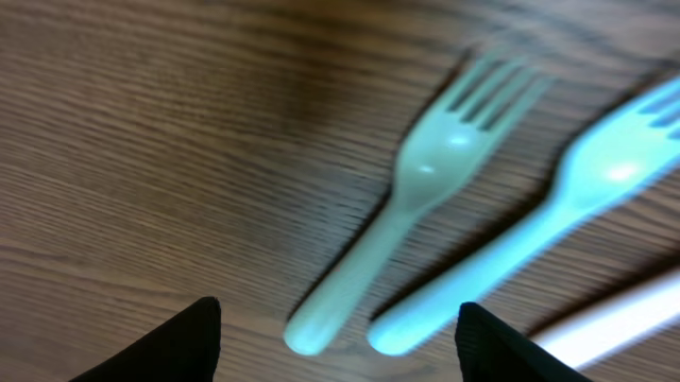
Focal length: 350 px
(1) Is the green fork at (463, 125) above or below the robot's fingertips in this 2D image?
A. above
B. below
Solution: A.
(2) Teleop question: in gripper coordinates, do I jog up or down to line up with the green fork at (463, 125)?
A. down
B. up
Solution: B.
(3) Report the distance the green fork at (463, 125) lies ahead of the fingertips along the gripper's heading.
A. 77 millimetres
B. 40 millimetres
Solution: B.
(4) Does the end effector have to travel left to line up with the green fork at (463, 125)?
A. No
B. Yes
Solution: A.
